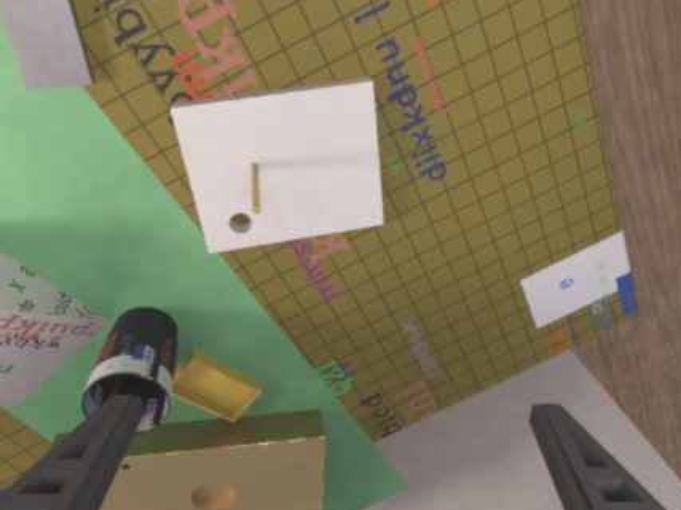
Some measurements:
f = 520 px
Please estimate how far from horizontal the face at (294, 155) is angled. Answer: 0 degrees
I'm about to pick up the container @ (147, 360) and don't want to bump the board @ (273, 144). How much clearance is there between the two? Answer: 6 centimeters
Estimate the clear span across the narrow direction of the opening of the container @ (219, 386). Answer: 3 centimeters
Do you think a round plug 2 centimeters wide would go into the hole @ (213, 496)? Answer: Yes
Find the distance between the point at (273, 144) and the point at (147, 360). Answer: 16 centimeters
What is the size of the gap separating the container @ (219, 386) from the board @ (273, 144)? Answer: 9 centimeters
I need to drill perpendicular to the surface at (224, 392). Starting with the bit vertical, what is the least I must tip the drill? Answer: 0 degrees
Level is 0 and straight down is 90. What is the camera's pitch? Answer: 60 degrees
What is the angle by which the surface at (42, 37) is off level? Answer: 0 degrees
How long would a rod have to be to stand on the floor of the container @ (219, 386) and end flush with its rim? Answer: 1 centimeter
